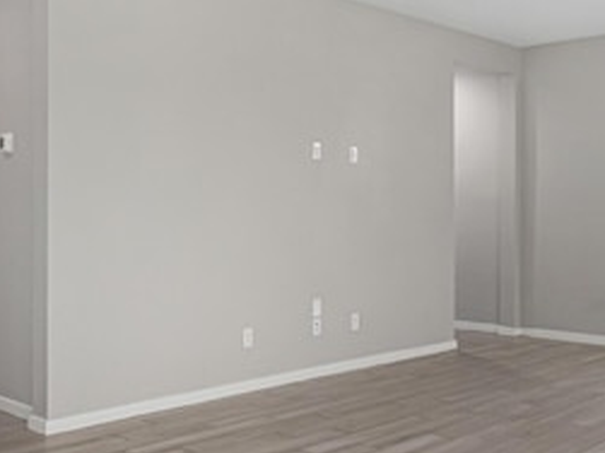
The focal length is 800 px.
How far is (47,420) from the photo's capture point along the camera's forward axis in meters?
4.41

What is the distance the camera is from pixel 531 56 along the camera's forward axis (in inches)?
286

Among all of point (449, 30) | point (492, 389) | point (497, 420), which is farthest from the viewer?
point (449, 30)

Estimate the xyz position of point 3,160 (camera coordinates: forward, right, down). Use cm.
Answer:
(502, -176, -40)

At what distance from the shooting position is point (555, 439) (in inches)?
157

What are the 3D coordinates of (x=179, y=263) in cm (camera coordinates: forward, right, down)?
(489, -71, 22)

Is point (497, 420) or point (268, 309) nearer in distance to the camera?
point (497, 420)

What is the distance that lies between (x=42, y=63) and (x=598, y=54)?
466 cm

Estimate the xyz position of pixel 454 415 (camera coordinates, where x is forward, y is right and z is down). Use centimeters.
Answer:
(456, 88, 108)

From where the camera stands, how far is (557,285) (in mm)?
7081

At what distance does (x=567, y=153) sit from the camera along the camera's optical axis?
699 cm

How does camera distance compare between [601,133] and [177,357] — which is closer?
[177,357]

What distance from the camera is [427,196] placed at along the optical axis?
21.4ft

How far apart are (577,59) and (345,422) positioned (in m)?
4.20

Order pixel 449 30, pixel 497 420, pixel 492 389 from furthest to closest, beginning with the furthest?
pixel 449 30
pixel 492 389
pixel 497 420

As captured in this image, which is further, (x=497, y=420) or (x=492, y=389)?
(x=492, y=389)

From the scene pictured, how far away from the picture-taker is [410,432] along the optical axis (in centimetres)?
422

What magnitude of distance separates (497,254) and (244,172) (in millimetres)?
3252

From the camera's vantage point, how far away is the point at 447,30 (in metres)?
6.65

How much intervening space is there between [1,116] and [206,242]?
1.44 meters

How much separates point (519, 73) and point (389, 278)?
2.53 m

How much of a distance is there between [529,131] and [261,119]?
3.13m

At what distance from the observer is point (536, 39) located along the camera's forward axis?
22.9 feet
